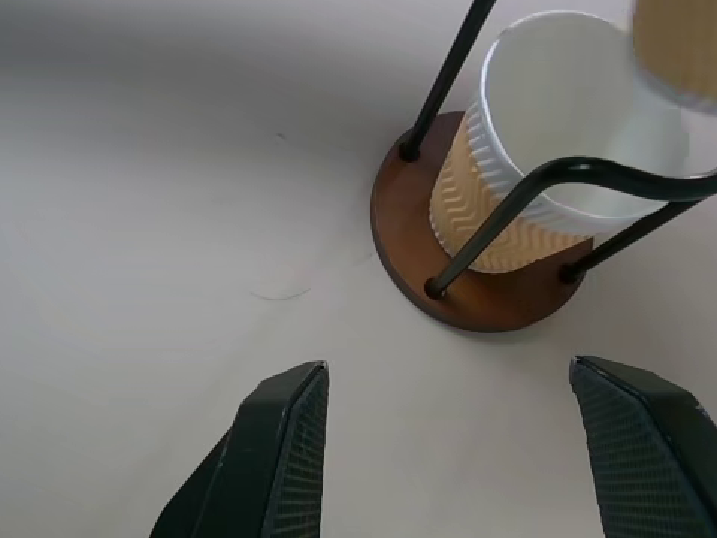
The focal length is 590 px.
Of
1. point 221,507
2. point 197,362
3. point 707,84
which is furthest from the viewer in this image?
point 197,362

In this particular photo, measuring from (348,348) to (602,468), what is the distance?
167mm

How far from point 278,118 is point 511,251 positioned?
0.122 m

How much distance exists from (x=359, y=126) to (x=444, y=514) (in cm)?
17.7

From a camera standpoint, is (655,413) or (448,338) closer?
(655,413)

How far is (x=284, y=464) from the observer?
70 millimetres

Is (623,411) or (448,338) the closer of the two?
(623,411)

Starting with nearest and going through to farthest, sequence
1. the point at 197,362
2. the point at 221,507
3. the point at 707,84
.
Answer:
the point at 221,507
the point at 707,84
the point at 197,362

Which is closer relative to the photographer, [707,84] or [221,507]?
[221,507]

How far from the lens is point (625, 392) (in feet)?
0.263

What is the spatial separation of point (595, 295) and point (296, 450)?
24.0 cm

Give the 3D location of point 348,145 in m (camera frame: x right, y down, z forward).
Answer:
(-0.004, -0.057, 0.277)

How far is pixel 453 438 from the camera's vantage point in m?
0.246

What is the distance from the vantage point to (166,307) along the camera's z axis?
0.237m

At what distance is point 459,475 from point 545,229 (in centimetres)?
10.9

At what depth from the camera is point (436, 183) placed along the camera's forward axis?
24.9 centimetres

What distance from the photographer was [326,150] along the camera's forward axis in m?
0.273

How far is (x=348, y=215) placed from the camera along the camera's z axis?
0.874ft

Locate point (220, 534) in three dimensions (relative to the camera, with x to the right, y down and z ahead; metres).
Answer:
(-0.015, 0.028, 0.061)

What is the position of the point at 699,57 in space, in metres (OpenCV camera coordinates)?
(0.080, -0.050, 0.136)

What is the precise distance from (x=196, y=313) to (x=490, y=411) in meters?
0.131

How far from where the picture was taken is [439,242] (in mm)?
257

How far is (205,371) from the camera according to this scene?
23.3 cm
